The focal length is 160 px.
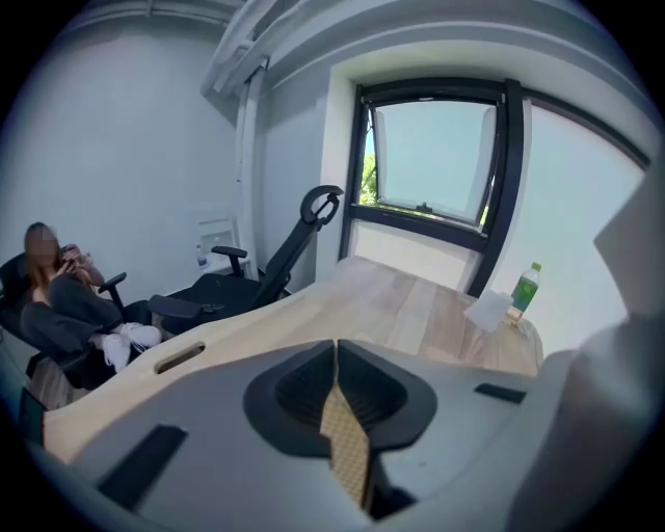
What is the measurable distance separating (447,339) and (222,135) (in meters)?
1.983

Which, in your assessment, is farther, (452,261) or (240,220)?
(240,220)

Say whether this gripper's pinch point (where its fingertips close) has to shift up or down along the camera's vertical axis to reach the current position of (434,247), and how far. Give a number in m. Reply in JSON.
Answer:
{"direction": "up", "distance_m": 0.151}

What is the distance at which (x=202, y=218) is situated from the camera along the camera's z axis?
1145 millimetres

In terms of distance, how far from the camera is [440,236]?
0.742 meters

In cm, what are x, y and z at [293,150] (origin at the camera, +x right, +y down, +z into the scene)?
(-26.0, -75.5, 87.7)

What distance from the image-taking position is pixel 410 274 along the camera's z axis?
1.840 ft

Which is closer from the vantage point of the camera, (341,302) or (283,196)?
(341,302)

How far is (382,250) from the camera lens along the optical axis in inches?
41.01

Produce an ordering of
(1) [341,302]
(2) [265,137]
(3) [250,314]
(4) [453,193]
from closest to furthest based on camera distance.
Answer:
(3) [250,314] → (1) [341,302] → (4) [453,193] → (2) [265,137]

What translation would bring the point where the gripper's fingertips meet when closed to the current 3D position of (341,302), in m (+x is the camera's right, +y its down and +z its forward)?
(0.013, 0.046, 0.287)

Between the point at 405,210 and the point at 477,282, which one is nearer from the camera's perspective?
the point at 477,282

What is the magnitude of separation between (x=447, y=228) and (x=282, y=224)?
1121mm

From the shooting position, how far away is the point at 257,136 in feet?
3.300

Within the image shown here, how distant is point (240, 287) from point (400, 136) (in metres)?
1.432

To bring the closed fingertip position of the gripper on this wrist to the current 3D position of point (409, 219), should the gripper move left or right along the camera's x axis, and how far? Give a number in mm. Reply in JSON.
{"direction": "right", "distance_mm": 434}

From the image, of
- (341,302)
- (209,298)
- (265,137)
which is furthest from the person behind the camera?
(265,137)

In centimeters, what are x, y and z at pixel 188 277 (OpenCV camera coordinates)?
(-137.0, 12.6, 116.9)

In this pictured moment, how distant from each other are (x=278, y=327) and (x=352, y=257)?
1.494 ft

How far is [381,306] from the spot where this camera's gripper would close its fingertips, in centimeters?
31.1

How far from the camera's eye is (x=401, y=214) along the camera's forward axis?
0.861m

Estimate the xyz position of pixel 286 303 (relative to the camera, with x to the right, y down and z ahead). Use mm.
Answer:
(-117, 99, 377)

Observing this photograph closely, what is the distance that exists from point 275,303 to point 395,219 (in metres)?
0.817

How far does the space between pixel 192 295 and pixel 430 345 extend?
1.108 m

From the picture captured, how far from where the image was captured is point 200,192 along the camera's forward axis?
3.465ft

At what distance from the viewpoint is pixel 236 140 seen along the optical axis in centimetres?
93.6

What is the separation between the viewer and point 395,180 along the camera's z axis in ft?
3.460
